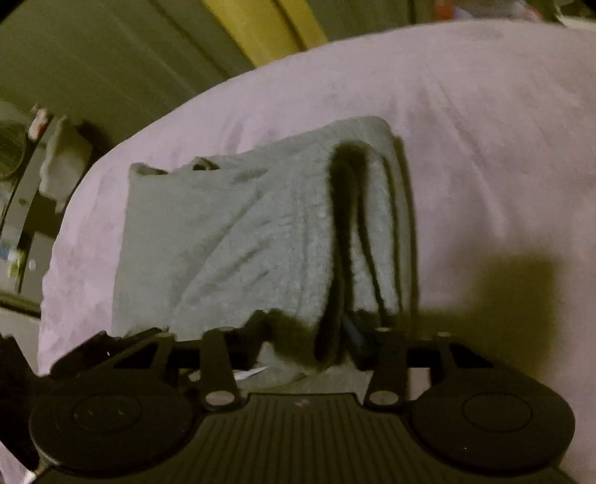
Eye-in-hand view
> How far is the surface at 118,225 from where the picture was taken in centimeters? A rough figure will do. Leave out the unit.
42
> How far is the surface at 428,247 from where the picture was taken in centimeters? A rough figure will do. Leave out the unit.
20
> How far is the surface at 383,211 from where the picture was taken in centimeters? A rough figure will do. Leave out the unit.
16
